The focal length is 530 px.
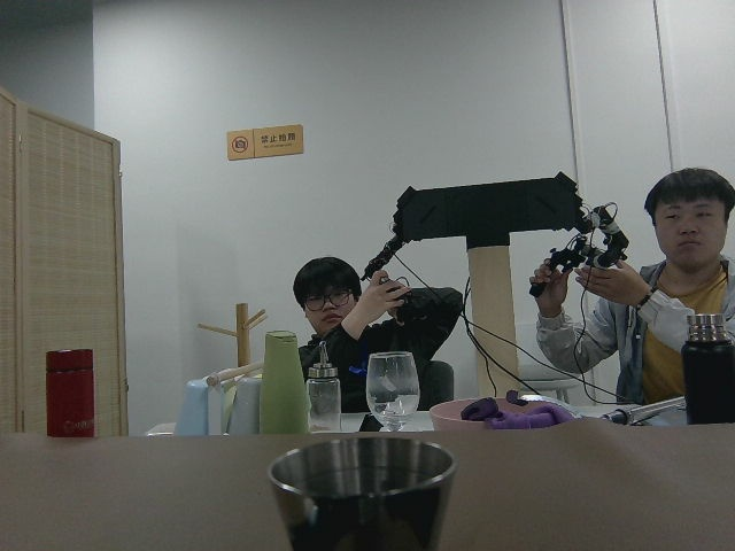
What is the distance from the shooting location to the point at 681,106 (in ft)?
8.020

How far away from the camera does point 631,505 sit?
0.393m

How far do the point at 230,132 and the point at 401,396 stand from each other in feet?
7.646

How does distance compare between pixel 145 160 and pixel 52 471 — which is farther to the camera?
pixel 145 160

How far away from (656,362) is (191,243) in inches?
84.73

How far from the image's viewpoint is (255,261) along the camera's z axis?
267.7cm

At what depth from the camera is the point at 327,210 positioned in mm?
2652

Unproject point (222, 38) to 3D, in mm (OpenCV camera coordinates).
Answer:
(-764, -1259, 2797)

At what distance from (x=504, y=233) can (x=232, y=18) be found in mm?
2242

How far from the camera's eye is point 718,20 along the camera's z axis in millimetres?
2445

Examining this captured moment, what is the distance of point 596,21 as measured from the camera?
253.5cm

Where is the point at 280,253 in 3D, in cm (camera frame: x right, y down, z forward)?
(-43.5, -12.7, 266.5)

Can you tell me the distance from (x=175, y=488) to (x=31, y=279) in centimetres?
135.6

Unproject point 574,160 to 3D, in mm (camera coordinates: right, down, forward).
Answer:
(971, -557, 2510)

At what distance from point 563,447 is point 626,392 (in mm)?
1116

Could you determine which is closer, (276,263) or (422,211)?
(422,211)

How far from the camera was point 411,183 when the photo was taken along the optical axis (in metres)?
2.609

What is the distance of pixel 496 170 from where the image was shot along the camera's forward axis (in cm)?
256.0

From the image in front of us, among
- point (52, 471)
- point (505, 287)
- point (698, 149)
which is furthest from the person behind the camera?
point (698, 149)

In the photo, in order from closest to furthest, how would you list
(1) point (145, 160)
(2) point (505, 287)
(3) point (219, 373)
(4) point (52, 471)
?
(4) point (52, 471) < (3) point (219, 373) < (2) point (505, 287) < (1) point (145, 160)

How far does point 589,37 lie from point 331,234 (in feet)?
5.088

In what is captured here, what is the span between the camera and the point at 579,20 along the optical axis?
8.357 ft

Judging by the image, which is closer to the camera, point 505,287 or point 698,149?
point 505,287
